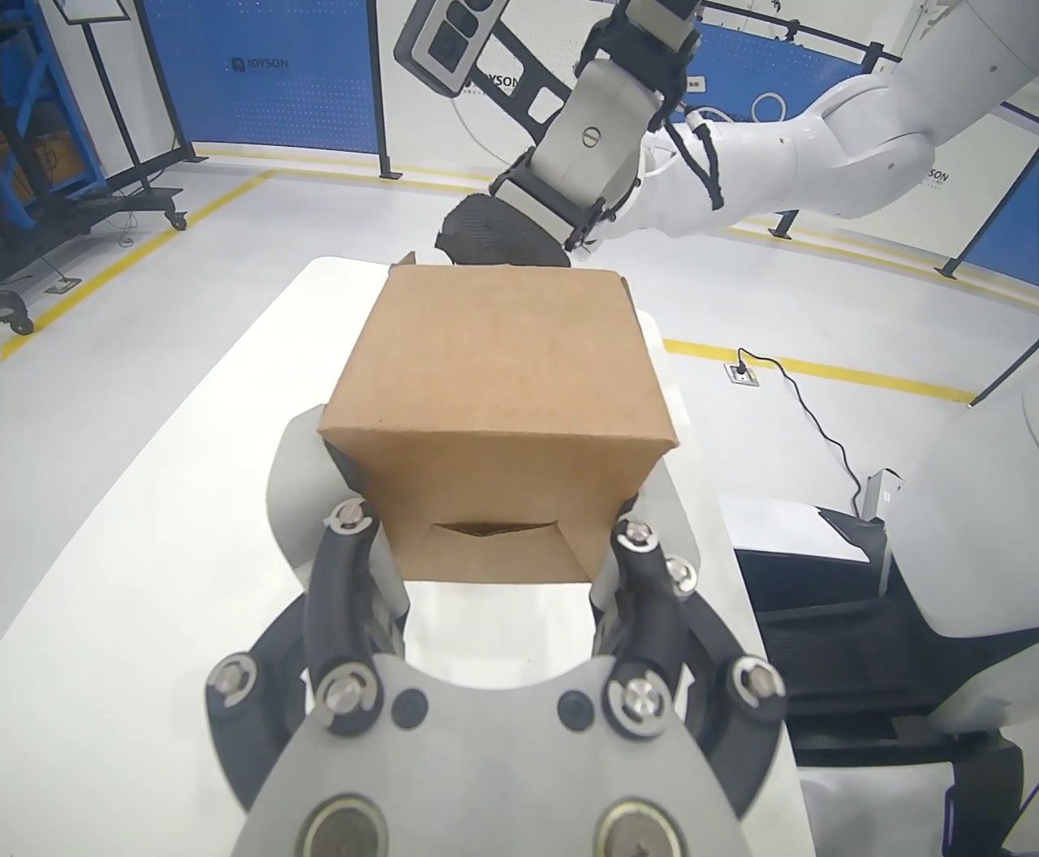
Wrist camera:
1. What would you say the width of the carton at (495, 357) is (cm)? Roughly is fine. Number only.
8
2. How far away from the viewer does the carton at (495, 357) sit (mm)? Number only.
97
